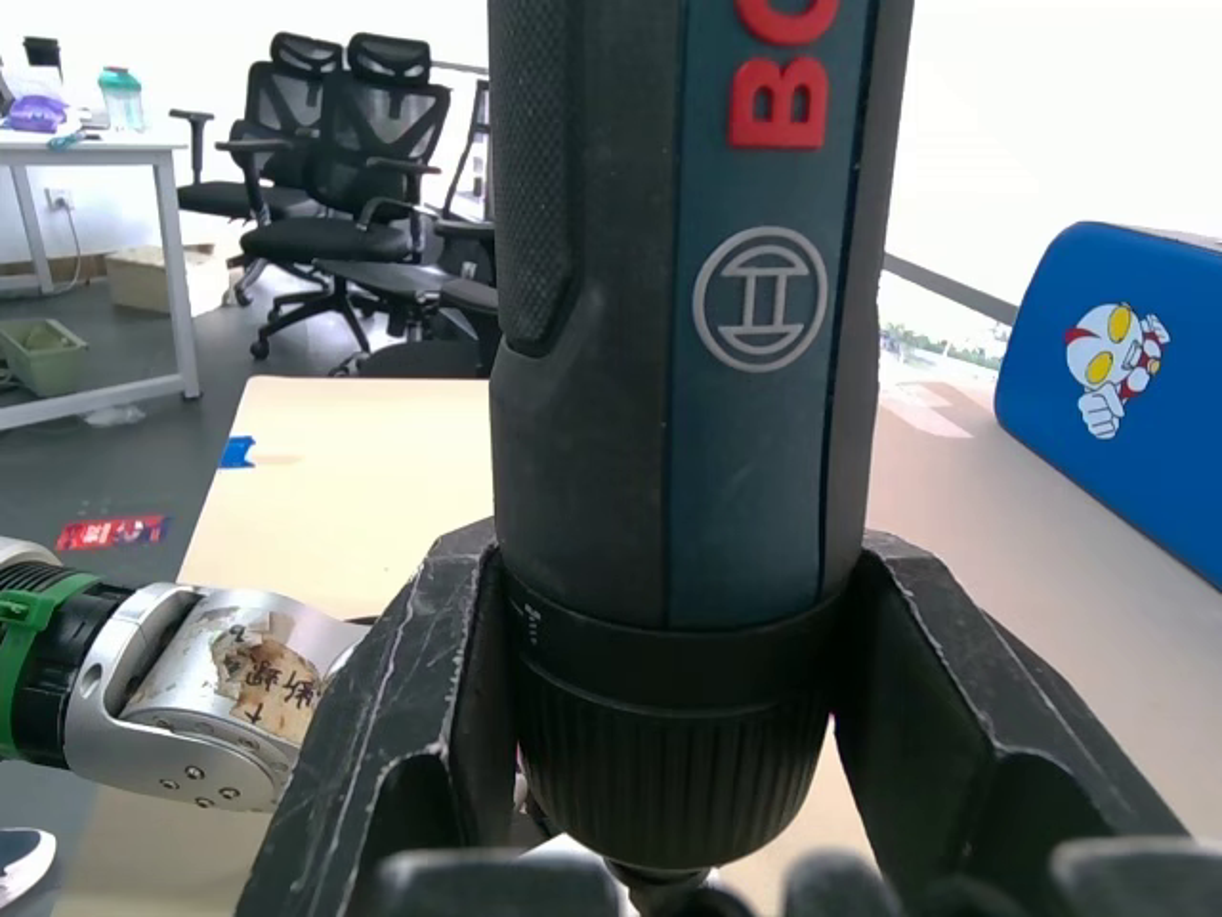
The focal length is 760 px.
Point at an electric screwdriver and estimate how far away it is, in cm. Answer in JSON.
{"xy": [697, 148], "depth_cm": 5.7}
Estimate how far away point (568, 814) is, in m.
0.083
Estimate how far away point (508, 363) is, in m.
0.068
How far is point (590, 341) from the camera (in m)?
0.062
